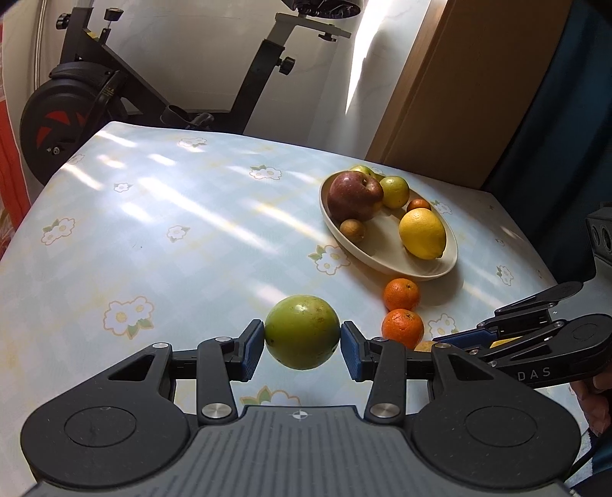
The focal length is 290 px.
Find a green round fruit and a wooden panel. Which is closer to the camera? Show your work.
Green round fruit: at (302, 332), depth ≈ 13.8 cm
Wooden panel: at (458, 88), depth ≈ 42.2 cm
Depths: 13.8 < 42.2
Closer: green round fruit
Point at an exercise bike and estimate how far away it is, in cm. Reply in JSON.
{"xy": [96, 99], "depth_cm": 54.8}
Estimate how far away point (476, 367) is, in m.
0.074
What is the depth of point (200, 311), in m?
0.227
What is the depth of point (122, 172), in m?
0.317
